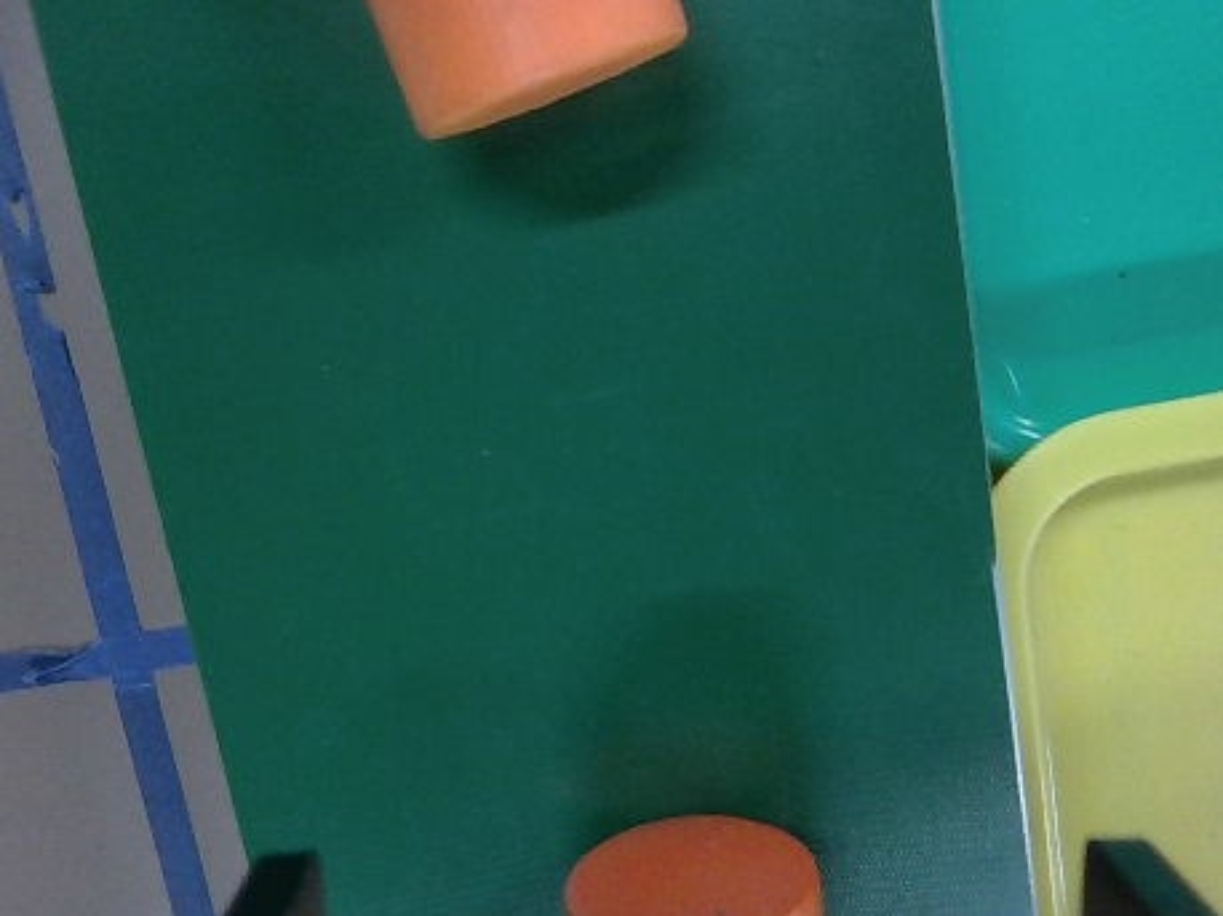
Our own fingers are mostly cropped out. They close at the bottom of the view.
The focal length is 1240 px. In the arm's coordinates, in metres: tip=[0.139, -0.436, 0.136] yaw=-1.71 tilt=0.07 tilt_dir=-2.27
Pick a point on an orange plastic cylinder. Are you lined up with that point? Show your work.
Orange plastic cylinder: at (695, 914)
Going straight down, the gripper lands at: (643, 678)
Offset right in the picture ≈ 0.005 m
Offset up in the picture ≈ -0.029 m
Picture right, in the arm's axes = (cos(yaw), sin(yaw)) = (cos(-1.71), sin(-1.71)) = (-0.139, -0.990)
Picture up, in the arm's axes = (-sin(yaw), cos(yaw)) = (0.990, -0.139)
Move = offset right * picture right + offset up * picture up = 0.005 * (-0.139, -0.990) + (-0.029) * (0.990, -0.139) = (-0.029, -0.001) m
Target = tip + move = (0.139, -0.436) + (-0.029, -0.001) = (0.110, -0.437) m
Distance to move = sqrt((-0.029)^2 + (-0.001)^2) = 0.029 m
Lined up (within 0.02 m)? 0.029 >= 0.02, so no
